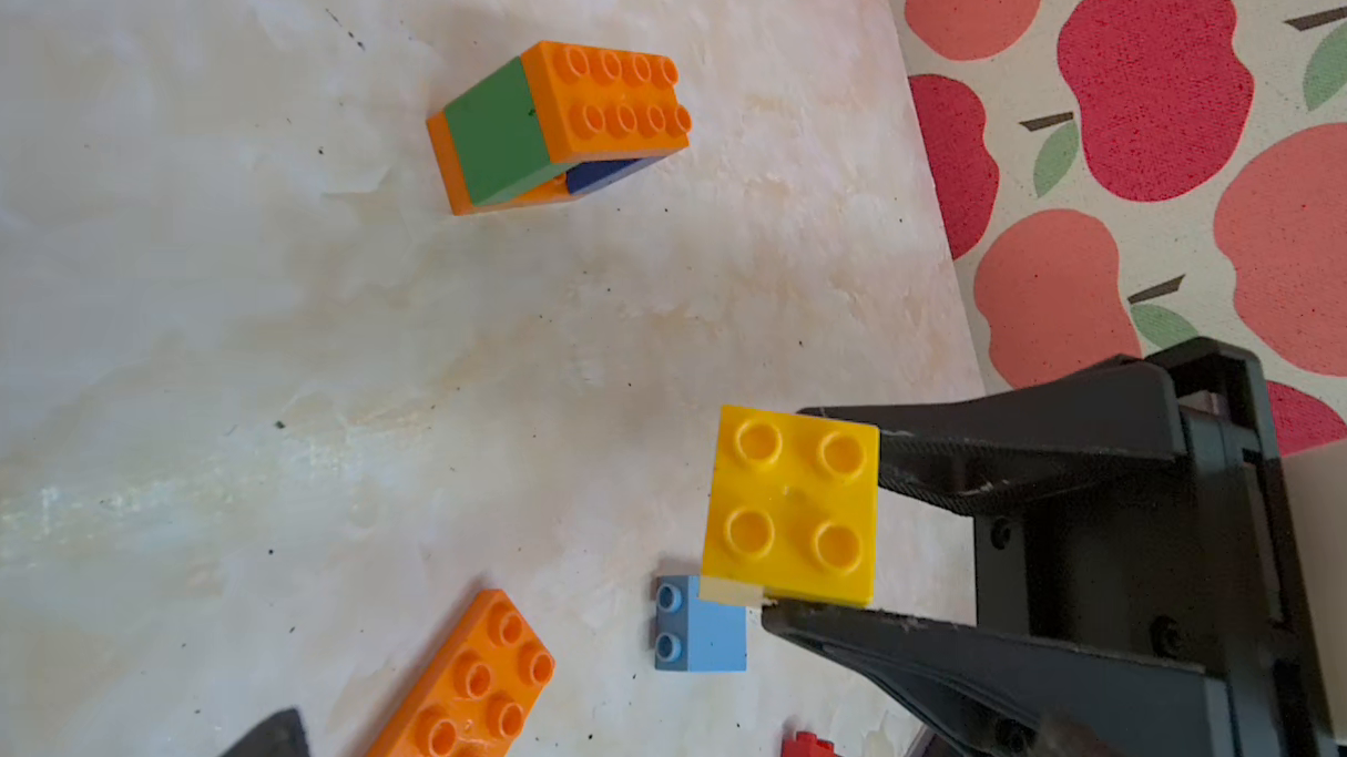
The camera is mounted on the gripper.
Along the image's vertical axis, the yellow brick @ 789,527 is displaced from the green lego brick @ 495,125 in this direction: down.
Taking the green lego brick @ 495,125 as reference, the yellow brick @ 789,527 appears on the right side in the photo.
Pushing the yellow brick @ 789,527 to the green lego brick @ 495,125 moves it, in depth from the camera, farther
